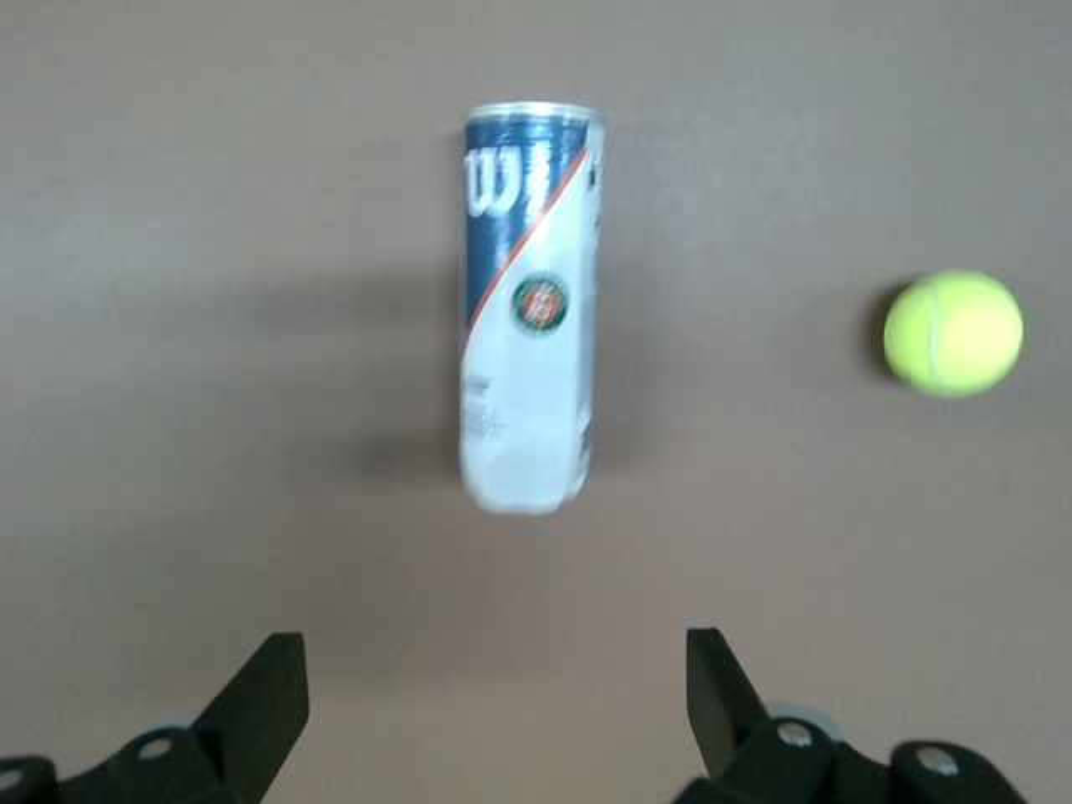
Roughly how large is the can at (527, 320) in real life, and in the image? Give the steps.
True span: about 20.8 cm
Opposite edges: (520, 512), (536, 102)
Apparent span = sqrt((536 - 520)^2 + (512 - 102)^2) = 410 px
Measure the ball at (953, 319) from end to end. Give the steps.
True span: about 6.8 cm
Opposite edges: (953, 272), (953, 396)
Apparent span = 396 - 272 = 124 px
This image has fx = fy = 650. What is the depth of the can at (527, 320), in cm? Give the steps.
Depth = focal length * true span / apparent span = 650 * 20.8 / 410 = 33.0 cm
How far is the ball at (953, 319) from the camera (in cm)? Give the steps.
Depth = focal length * true span / apparent span = 650 * 6.8 / 124 = 35.6 cm
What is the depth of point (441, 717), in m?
0.47
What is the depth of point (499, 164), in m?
0.31
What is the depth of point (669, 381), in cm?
40.5
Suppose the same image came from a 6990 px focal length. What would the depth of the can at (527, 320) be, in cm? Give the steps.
Depth = focal length * true span / apparent span = 6990 * 20.8 / 410 = 354.6 cm
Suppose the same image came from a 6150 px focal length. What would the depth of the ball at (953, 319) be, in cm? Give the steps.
Depth = focal length * true span / apparent span = 6150 * 6.8 / 124 = 337.3 cm
